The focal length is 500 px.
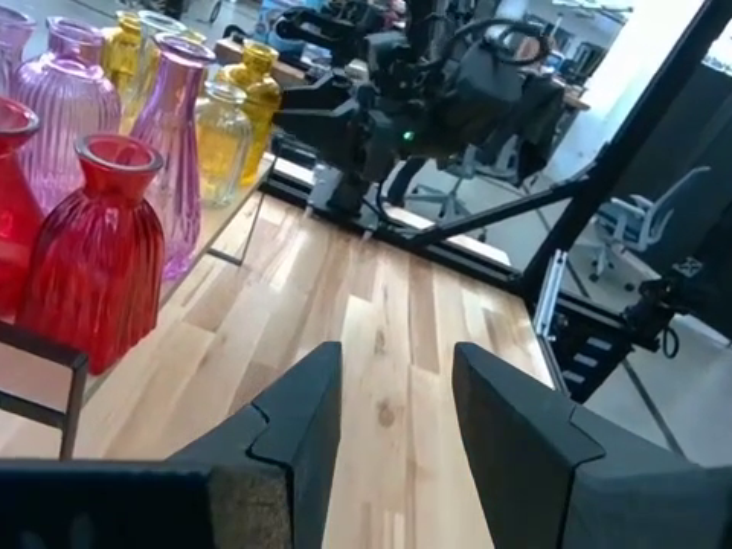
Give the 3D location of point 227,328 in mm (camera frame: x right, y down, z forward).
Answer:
(-149, 58, 532)

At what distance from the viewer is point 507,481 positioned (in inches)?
3.08

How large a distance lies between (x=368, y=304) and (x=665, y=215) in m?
3.779

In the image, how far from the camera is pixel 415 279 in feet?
2.628

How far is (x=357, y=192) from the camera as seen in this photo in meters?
0.843

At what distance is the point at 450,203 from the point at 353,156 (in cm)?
316.9

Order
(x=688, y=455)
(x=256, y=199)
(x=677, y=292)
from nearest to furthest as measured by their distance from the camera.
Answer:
(x=256, y=199) → (x=677, y=292) → (x=688, y=455)

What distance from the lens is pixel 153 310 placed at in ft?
0.911

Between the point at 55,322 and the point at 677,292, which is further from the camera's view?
the point at 677,292

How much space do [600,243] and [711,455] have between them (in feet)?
6.137

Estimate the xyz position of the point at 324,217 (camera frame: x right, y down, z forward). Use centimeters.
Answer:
(-7.3, -9.8, 85.1)

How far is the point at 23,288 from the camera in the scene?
240 mm

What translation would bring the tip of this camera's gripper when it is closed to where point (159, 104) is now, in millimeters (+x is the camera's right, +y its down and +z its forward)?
(-127, -117, 171)

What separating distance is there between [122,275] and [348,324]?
40.6cm

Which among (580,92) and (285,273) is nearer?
(285,273)

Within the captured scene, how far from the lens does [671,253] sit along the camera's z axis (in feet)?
12.075

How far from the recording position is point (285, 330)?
1.872 feet

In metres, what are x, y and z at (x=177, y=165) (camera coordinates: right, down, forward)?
(-0.114, -0.066, 0.298)

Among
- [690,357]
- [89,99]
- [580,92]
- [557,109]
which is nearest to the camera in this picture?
[89,99]

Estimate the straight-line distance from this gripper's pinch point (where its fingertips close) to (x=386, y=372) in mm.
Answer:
477

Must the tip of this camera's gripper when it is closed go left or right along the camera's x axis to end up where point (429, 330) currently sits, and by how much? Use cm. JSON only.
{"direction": "right", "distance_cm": 7.9}

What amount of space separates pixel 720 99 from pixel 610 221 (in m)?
1.118

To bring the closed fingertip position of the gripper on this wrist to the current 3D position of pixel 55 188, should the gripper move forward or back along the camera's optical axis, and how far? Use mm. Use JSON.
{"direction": "forward", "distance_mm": 187}

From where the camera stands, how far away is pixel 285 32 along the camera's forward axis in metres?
1.700

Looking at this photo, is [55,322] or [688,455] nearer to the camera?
[55,322]

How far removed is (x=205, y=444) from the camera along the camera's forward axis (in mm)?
63

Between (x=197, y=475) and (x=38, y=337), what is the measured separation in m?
0.225
